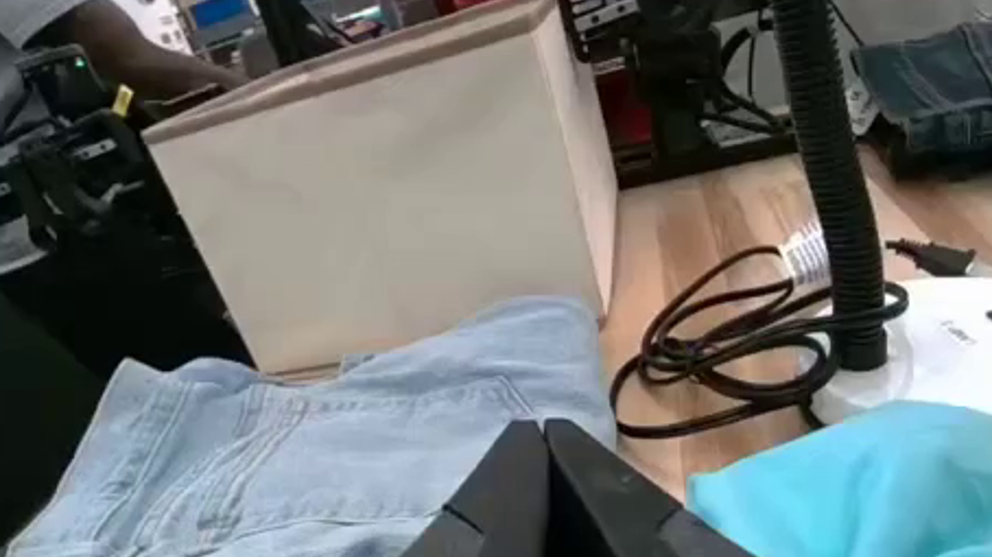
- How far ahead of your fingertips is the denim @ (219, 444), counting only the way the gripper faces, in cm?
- Approx. 28.9 cm.
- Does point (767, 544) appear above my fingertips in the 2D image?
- No.
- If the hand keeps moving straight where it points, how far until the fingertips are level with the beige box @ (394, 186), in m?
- Approx. 0.380 m.
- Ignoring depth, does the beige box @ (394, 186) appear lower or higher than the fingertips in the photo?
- Higher.
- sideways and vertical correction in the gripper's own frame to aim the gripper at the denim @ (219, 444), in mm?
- Left by 164 mm and down by 164 mm.
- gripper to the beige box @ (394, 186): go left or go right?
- Left.
